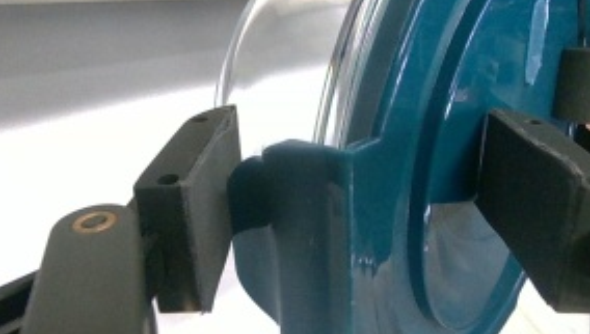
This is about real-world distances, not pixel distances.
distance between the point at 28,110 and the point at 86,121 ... 19 mm.
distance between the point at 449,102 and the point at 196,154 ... 53 mm.
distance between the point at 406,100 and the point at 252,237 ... 49 mm.
